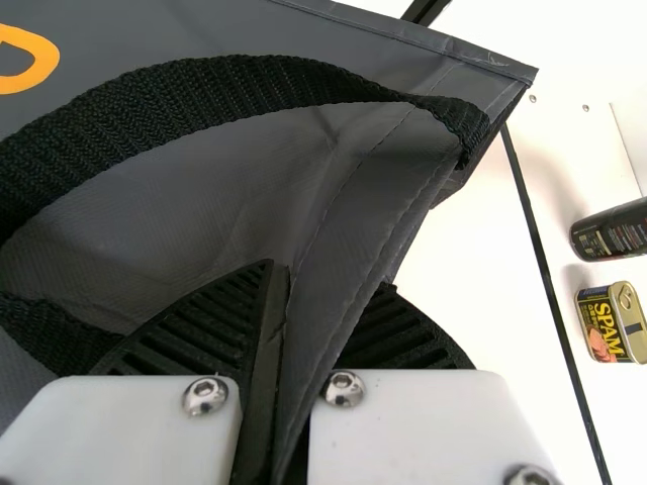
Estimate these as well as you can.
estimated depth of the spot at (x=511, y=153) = 0.540m.
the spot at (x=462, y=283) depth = 0.441m.
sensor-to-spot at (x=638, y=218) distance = 0.466m.
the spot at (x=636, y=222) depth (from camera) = 0.466m.
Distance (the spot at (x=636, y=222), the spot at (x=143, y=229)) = 0.537m.
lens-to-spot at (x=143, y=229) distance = 0.195m.
